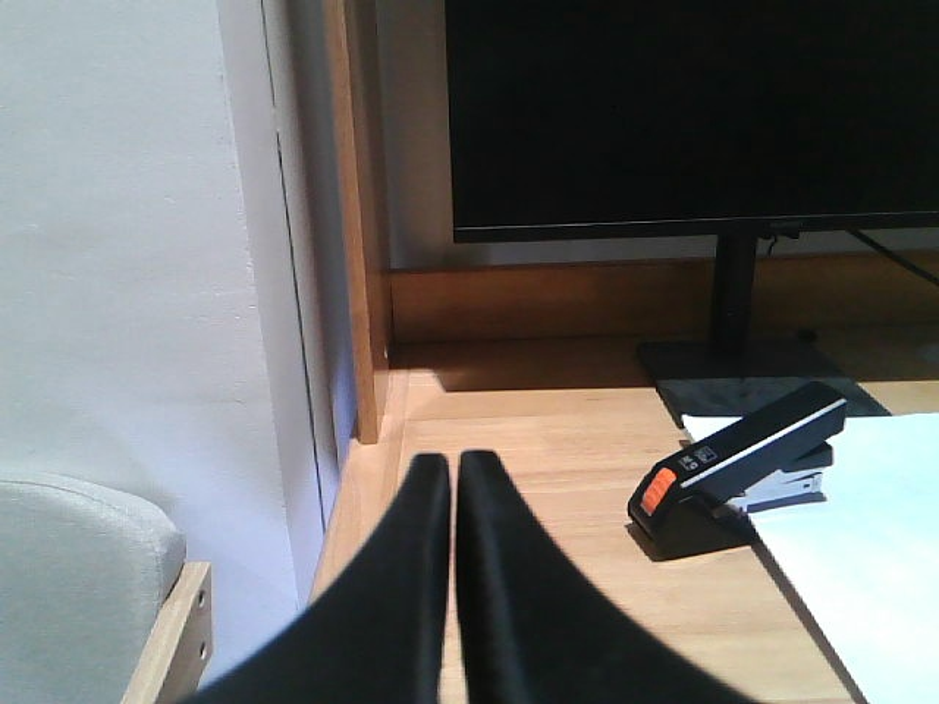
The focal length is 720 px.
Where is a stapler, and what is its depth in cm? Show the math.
Position in the image: (693, 505)
Edge pixels: (644, 532), (839, 430)
Apparent size = √((839 - 644)² + (532 - 430)²) = 220 px
Actual size ≈ 13.9 cm
Distance = focal length × actual size / apparent size = 720 × 13.9 / 220 = 45.5 cm
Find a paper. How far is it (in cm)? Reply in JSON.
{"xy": [859, 553], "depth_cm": 43.2}
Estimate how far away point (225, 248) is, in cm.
52.6
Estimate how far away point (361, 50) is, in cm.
56.6
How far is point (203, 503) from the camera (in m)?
0.604
